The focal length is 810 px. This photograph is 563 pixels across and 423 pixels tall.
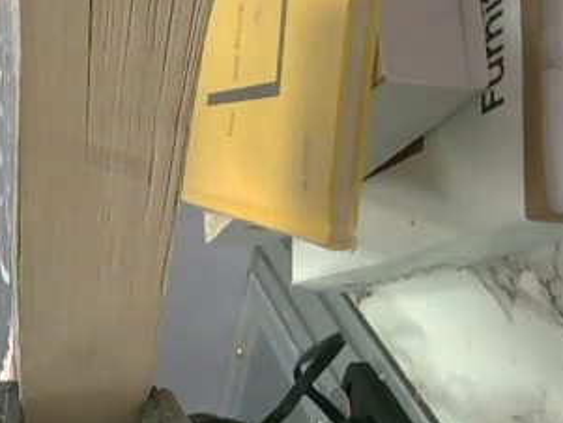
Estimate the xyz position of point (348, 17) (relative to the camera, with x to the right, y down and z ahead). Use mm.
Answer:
(21, -66, 297)

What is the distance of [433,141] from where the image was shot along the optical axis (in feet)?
1.136

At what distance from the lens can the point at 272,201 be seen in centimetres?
34.8

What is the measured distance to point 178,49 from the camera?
107mm

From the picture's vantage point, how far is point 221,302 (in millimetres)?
665

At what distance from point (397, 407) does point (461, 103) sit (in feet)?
0.590

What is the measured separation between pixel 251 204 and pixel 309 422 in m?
0.205

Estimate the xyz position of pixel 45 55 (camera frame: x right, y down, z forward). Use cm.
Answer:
(-3.0, -2.0, 10.3)

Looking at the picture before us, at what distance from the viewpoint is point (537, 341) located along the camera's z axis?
34.4 centimetres

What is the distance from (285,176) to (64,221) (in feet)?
0.751

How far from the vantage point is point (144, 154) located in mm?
110

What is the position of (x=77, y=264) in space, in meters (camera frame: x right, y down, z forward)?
(-0.029, 0.007, 0.112)

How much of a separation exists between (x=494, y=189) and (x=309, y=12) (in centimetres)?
9.5

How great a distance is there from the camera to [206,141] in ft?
1.444

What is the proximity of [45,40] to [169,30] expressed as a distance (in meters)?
0.016

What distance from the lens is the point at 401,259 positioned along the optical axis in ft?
1.209

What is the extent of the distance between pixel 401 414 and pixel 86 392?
333 millimetres

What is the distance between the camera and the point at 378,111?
0.325 meters
